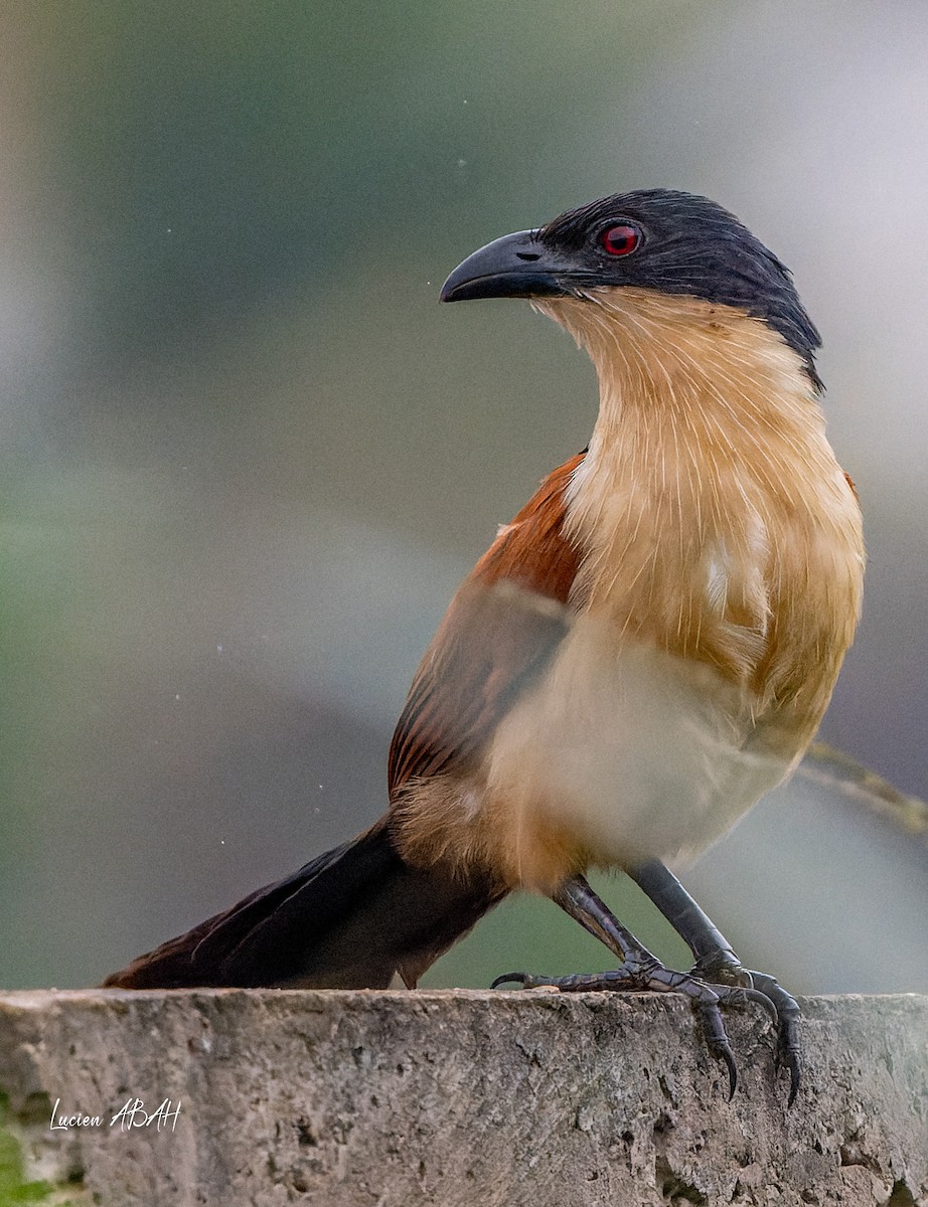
Of the bird at (604, 638) and point (350, 469), the camera is closer to the bird at (604, 638).
Point (502, 455) lies at roughly 0.43 metres from the camera.
Point (157, 557) is at a depth of 0.42 metres.
By my estimate, point (900, 459) is 0.42 metres from the camera.
As the crow flies, the bird at (604, 638) to point (502, 455) is 0.10 metres.
The segment joining point (157, 557) and point (350, 469) has a length of 0.05 metres.
